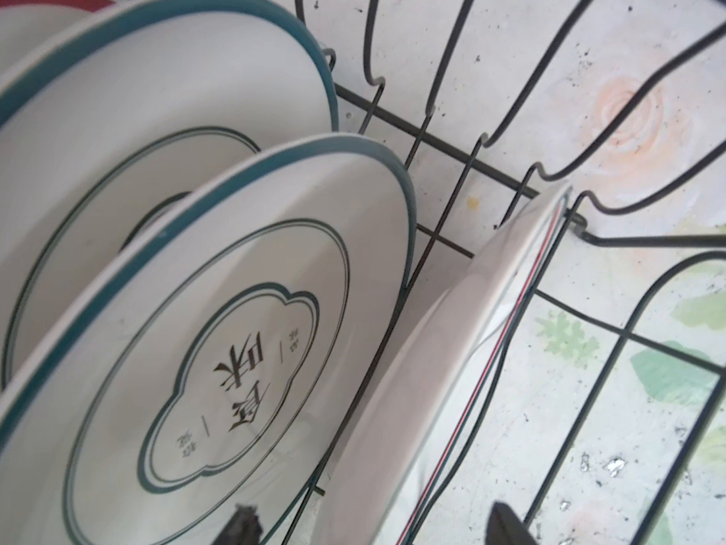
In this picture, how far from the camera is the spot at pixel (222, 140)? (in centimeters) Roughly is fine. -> 13 centimeters
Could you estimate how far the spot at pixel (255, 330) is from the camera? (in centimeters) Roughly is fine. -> 14 centimeters
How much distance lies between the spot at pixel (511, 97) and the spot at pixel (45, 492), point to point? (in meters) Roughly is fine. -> 0.24 meters
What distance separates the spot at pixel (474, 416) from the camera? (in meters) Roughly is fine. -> 0.24 meters
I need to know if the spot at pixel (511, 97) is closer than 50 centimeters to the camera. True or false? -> true
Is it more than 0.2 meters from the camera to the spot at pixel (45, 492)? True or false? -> false
